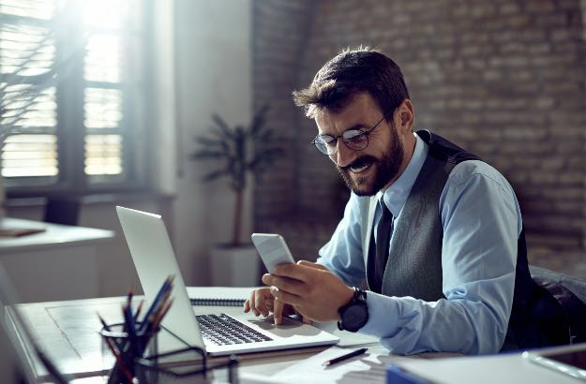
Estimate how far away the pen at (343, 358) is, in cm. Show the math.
Edge pixels: (324, 364), (367, 349)
Real span parallel to the image plane ≈ 8.0 cm
Span in pixels = sqrt((367 - 324)^2 + (364 - 349)^2) = 46 px
Focal length ≈ 700 px
Depth = focal length * real span / span in pixels = 700 * 8.0 / 46 = 121.7 cm
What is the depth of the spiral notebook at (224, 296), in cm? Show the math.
Edge pixels: (188, 295), (249, 296)
Real span parallel to the image plane ≈ 15.1 cm
Span in pixels = sqrt((249 - 188)^2 + (296 - 295)^2) = 61 px
Depth = focal length * real span / span in pixels = 700 * 15.1 / 61 = 173.3 cm
